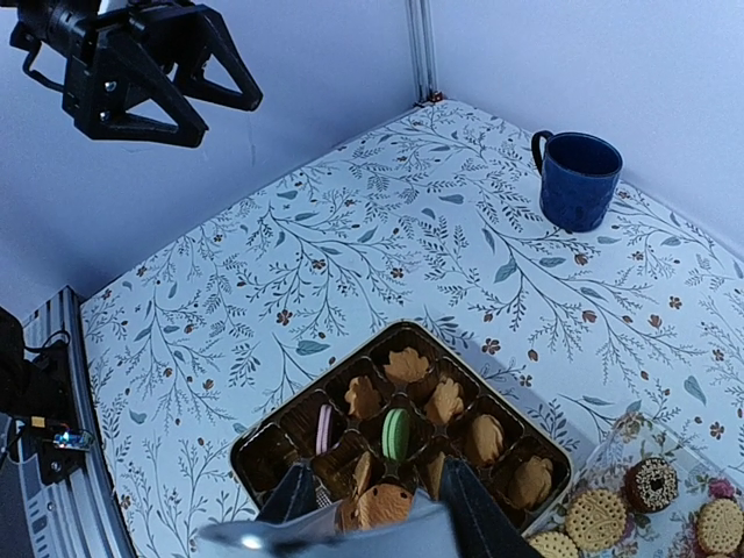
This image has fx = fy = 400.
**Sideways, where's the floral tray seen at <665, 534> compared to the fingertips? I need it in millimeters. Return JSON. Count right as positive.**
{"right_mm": 223}

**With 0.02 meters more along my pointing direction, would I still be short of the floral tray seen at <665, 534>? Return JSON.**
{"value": true}

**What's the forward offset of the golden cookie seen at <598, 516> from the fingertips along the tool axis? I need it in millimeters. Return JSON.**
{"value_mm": 61}

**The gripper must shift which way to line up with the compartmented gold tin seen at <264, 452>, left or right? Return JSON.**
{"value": "left"}

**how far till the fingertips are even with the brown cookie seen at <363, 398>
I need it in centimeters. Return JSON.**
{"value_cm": 16.1}

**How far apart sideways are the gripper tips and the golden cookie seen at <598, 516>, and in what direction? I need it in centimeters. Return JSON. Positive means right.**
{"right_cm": 16.2}

